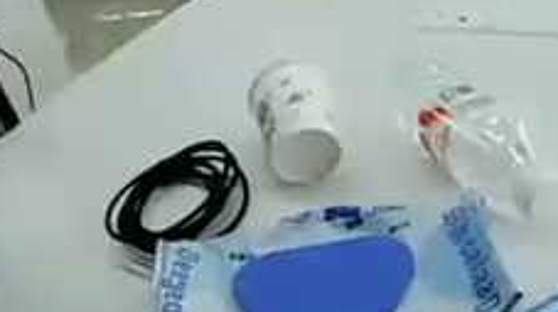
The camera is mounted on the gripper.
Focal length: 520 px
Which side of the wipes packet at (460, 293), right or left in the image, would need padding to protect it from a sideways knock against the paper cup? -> Left.
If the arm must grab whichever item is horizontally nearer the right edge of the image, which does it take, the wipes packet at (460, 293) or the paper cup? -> The wipes packet.
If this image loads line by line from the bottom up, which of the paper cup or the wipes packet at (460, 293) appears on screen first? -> The wipes packet.
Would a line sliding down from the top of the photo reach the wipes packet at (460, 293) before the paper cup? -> No.
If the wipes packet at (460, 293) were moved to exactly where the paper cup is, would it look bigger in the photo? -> No.
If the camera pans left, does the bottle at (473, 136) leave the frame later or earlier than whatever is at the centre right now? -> Earlier.
